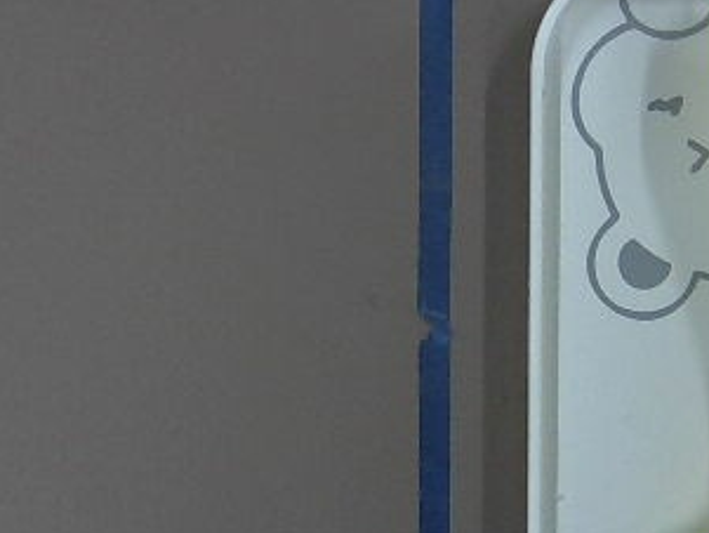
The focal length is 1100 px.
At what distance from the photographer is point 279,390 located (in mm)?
339

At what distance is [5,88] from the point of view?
0.325 metres

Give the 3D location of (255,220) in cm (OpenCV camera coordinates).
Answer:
(-3.0, -1.4, 33.3)

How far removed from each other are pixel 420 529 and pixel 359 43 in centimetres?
15.2

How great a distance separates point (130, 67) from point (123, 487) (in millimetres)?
129

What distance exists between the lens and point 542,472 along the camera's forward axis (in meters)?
0.343

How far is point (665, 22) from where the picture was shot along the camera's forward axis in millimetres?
334

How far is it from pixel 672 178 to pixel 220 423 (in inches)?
6.24

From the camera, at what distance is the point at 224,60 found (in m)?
0.328

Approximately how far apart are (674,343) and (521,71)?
9.7 cm

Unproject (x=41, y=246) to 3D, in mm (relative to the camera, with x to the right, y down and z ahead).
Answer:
(-95, -6, 330)

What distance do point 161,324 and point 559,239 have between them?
125 mm

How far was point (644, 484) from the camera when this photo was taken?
1.142ft

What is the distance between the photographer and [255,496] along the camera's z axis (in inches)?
13.44

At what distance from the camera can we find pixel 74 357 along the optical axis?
334 millimetres

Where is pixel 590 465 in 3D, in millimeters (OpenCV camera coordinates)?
(73, 62, 346)

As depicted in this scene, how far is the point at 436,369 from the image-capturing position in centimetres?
34.1

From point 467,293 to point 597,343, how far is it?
4.3cm
